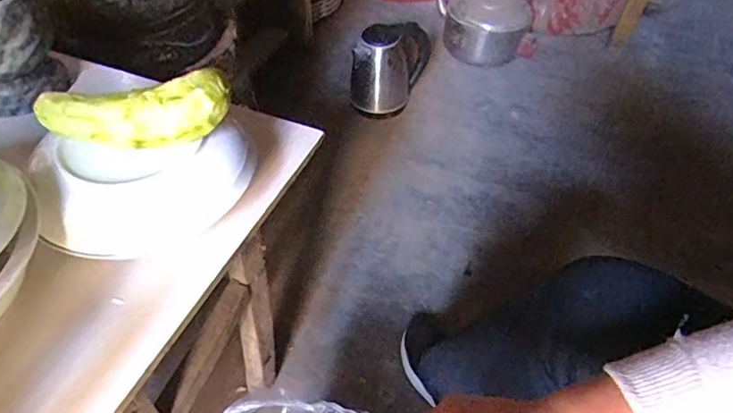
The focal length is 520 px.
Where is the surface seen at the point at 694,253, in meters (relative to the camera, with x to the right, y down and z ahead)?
(0.736, 0.106, 1.183)

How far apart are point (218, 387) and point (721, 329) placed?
75.2 centimetres

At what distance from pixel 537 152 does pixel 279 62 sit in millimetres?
718

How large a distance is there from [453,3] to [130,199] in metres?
1.261

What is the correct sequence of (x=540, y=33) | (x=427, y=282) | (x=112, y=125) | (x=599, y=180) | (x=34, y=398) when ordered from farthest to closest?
(x=540, y=33) → (x=599, y=180) → (x=427, y=282) → (x=112, y=125) → (x=34, y=398)

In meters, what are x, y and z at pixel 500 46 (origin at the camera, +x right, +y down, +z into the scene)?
(0.388, -0.462, 1.529)

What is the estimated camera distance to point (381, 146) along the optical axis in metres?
1.332

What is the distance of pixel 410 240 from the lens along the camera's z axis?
1.132m

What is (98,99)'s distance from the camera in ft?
1.355

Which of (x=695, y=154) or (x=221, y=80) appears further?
(x=695, y=154)

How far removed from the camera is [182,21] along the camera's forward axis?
2.634 feet

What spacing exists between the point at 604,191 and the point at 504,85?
0.419 metres

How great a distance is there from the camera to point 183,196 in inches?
17.15

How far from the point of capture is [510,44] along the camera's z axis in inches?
59.83

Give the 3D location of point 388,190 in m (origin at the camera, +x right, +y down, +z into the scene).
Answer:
(0.052, -0.037, 1.235)

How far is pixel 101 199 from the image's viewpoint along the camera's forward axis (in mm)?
421

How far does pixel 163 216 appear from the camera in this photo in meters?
0.432

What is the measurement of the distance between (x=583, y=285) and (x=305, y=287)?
2.108ft

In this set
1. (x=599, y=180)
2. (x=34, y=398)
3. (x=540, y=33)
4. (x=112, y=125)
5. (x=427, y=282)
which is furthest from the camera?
(x=540, y=33)

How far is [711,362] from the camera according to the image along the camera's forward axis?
0.342m

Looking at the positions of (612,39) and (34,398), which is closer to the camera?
(34,398)

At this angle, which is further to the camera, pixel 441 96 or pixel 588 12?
pixel 588 12

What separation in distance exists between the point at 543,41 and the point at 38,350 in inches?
61.96
